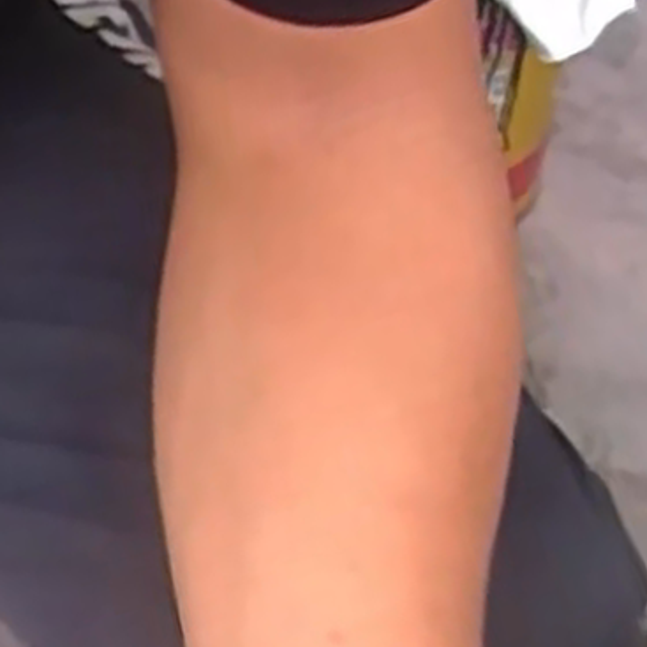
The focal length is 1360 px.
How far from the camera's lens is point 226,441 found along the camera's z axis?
0.312m

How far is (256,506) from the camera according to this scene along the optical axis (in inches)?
11.85

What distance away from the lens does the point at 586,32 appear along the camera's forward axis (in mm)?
675

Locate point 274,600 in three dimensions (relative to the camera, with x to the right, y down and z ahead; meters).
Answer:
(-0.011, 0.059, 0.290)

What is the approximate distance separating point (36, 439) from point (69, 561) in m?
0.037

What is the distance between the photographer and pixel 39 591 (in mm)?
393

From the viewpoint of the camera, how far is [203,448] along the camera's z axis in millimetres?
315

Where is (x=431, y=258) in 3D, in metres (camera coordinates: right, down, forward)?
(0.025, -0.015, 0.322)

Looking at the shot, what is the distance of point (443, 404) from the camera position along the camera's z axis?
311 millimetres

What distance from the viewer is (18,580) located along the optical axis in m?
0.397

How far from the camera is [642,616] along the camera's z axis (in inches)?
15.63

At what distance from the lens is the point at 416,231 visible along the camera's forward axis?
1.060 feet

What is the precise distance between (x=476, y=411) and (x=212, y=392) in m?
0.062

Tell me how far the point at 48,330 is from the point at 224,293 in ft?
0.293

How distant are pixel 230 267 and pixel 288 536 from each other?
0.072 metres

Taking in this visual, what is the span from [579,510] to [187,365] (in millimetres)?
141

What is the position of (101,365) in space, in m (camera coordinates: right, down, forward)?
(-0.064, 0.012, 0.396)
